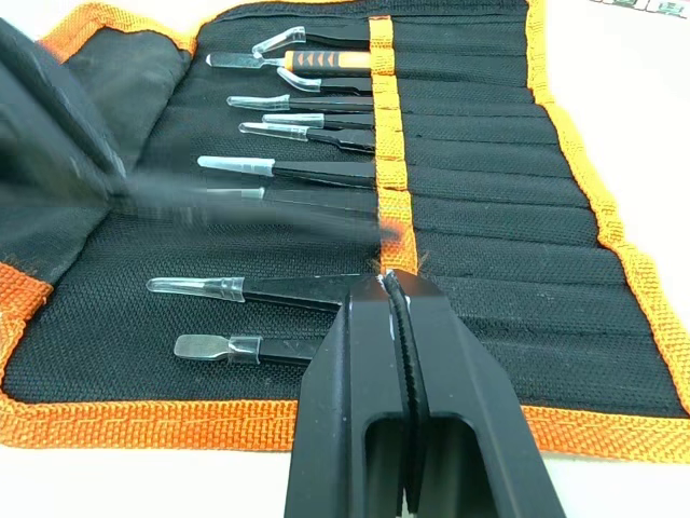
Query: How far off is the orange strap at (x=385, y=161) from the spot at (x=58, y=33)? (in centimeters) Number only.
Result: 17.5
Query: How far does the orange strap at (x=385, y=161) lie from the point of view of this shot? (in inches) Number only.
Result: 6.2
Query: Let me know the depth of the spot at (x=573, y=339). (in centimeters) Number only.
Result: 11.0
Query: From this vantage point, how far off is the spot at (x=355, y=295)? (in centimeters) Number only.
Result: 8.0
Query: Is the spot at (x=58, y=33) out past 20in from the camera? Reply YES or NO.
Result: NO
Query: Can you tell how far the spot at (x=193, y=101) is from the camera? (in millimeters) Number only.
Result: 191
